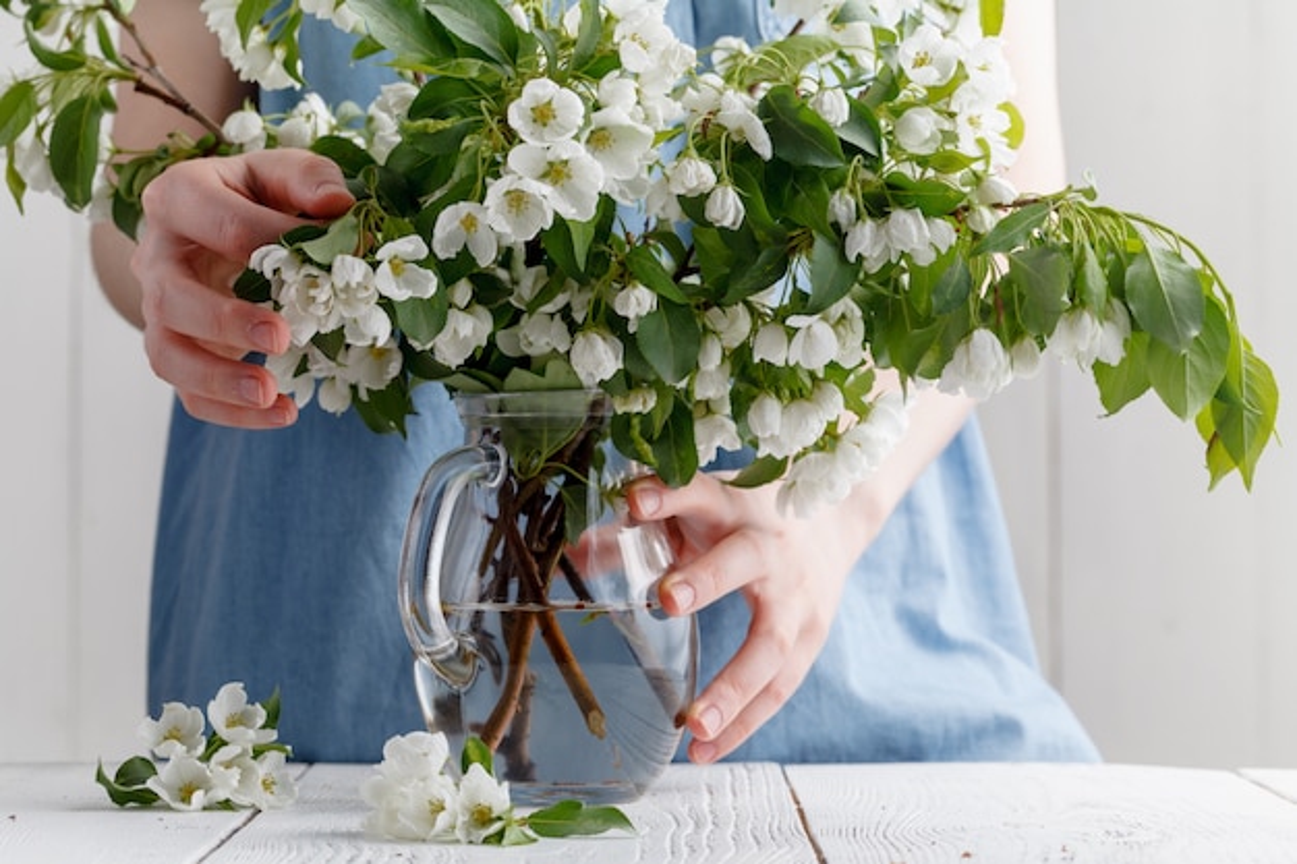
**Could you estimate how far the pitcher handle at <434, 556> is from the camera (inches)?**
39.6

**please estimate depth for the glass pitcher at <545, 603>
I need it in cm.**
100.5

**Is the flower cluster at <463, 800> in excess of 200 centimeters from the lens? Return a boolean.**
False

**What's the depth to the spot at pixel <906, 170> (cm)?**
94.1

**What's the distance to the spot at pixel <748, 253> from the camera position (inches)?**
36.8

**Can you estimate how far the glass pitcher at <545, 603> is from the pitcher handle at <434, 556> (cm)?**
4.9

